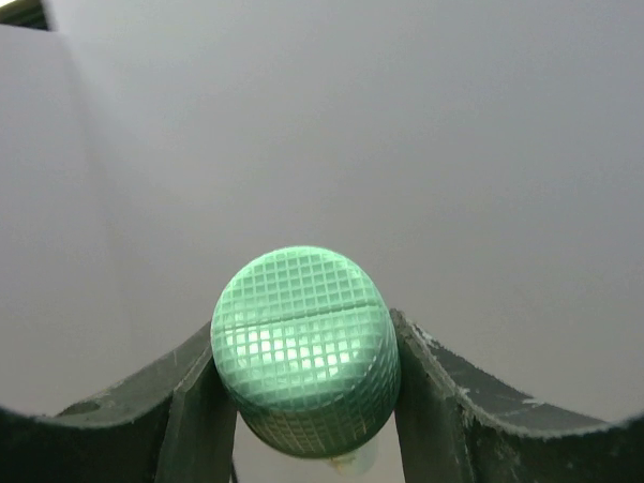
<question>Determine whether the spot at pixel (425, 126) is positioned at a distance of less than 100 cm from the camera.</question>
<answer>Yes.</answer>
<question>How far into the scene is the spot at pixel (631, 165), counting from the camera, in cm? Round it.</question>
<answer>Roughly 49 cm.</answer>
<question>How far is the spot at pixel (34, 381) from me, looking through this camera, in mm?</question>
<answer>Roughly 780 mm.</answer>
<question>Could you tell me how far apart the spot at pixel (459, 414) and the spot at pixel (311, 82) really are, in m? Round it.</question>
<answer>Roughly 0.61 m.</answer>
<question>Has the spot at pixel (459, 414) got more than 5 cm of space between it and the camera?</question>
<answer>Yes.</answer>
